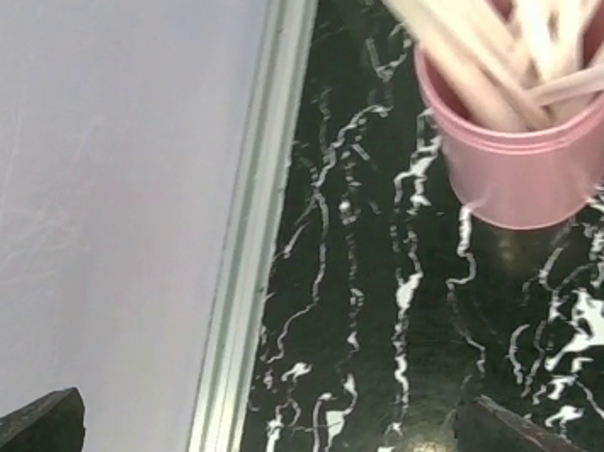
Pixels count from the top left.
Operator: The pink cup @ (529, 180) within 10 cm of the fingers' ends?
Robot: no
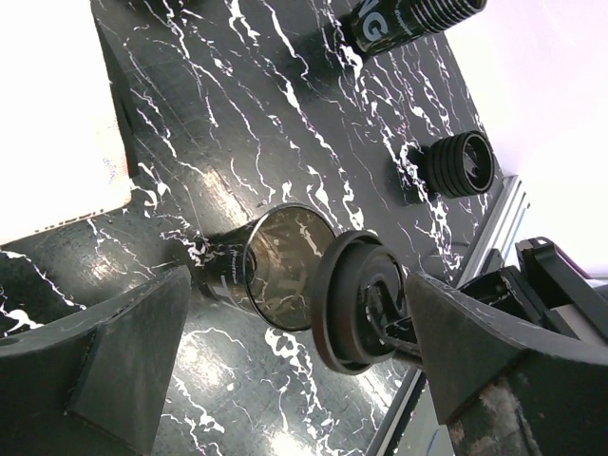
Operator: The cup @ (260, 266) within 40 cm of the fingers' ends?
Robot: yes
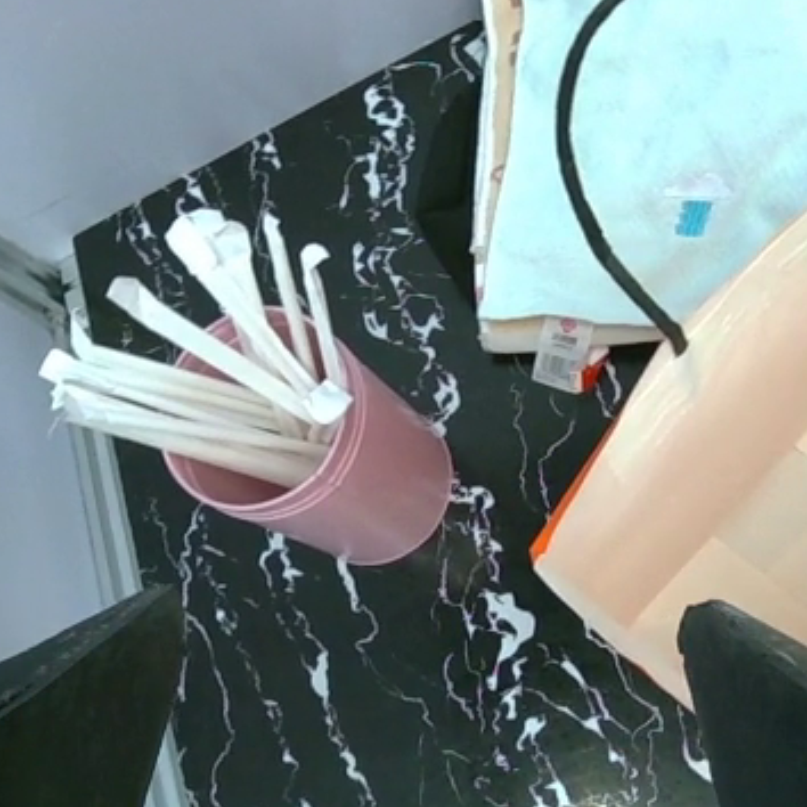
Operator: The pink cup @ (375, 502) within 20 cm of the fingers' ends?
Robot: no
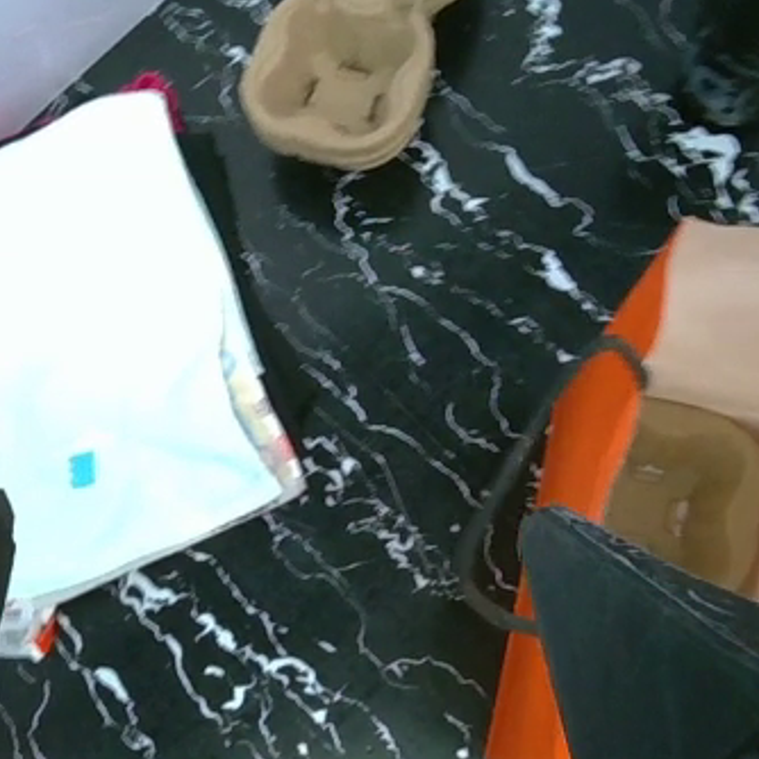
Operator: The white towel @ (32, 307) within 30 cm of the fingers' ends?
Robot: no
